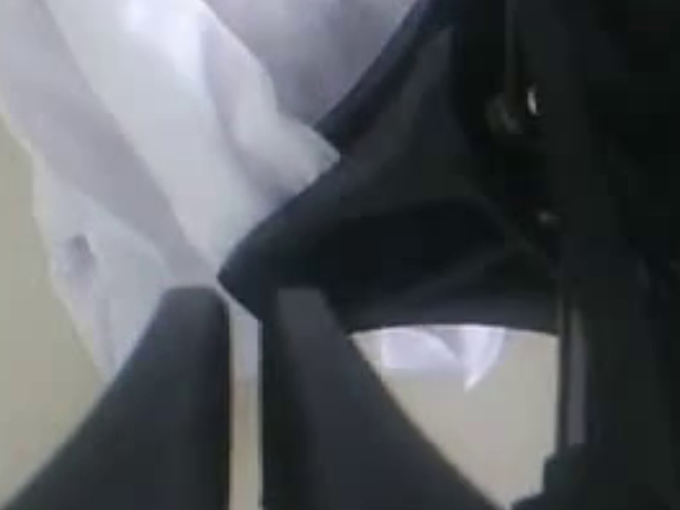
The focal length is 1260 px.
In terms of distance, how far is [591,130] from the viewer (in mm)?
174

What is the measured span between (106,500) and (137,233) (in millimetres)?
213

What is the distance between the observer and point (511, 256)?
19.6 centimetres

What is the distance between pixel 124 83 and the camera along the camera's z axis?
0.284m

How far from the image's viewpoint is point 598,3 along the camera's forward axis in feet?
0.582

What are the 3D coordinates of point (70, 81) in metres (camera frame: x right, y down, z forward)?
(-0.063, -0.040, 0.289)

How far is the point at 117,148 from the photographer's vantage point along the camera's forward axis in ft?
0.955

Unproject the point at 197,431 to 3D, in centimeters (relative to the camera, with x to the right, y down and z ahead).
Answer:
(-1.1, 1.3, 9.7)

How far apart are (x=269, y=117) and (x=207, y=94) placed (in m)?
0.015

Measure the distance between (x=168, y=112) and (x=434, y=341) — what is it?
0.083 metres

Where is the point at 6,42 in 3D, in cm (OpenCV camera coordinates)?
(-7.8, -4.9, 28.8)

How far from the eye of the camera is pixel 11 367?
0.955 ft

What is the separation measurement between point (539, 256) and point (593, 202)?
2.4 centimetres

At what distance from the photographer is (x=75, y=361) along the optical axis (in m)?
0.293

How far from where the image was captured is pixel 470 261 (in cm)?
19.9

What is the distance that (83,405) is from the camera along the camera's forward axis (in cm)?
29.4
